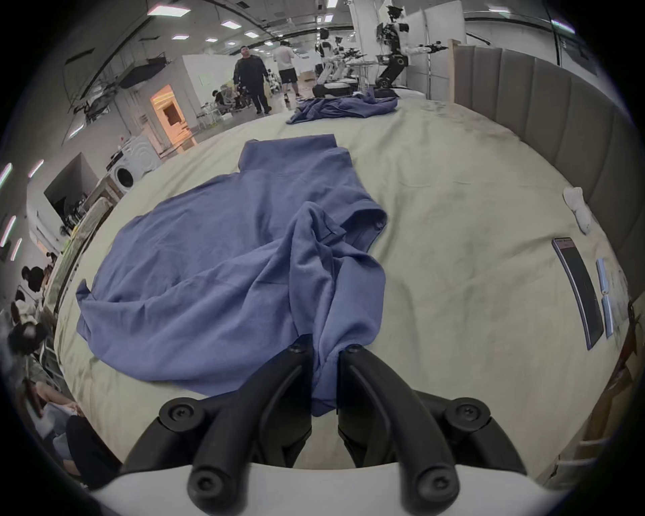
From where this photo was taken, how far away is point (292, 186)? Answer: around 24.1 cm
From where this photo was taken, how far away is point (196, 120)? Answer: around 447.9 cm
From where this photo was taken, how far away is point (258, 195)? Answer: around 22.7 cm
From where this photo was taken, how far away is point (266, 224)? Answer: around 21.3 cm
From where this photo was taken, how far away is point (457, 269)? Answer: around 14.5 cm
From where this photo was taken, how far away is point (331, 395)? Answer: around 7.9 cm
